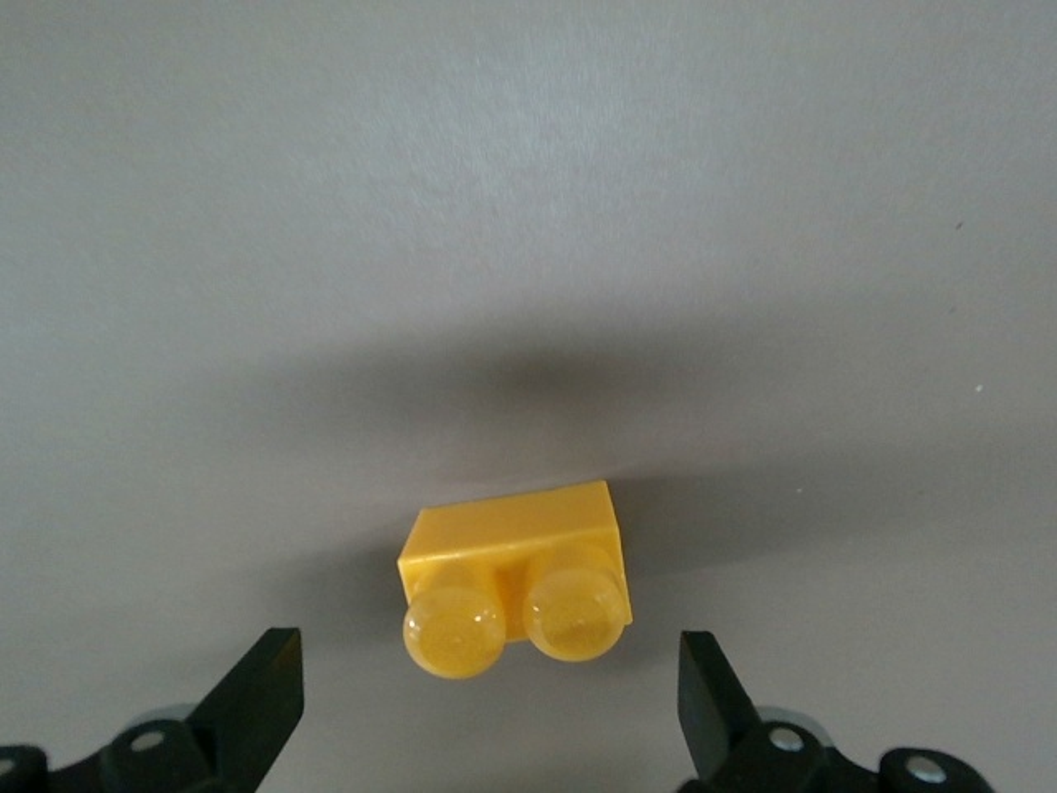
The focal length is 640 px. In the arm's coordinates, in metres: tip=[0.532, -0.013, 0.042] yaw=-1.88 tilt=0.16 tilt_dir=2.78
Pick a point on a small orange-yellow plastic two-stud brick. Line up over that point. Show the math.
Small orange-yellow plastic two-stud brick: pixel (514, 582)
Going straight down, the gripper lands at: (493, 643)
Offset right in the picture ≈ 0.005 m
Offset up in the picture ≈ 0.009 m
Picture right, in the arm's axes = (cos(yaw), sin(yaw)) = (cos(-1.88), sin(-1.88)) = (-0.304, -0.953)
Picture up, in the arm's axes = (-sin(yaw), cos(yaw)) = (0.953, -0.304)
Move = offset right × picture right + offset up × picture up = 0.005 × (-0.304, -0.953) + 0.009 × (0.953, -0.304) = (0.007, -0.008) m
Target = tip + move = (0.532, -0.013) + (0.007, -0.008) = (0.539, -0.021) m
Distance to move = √(0.007² + (-0.008)²) = 0.011 m
Lined up before moving (within 0.02 m)? 0.011 < 0.02, so yes
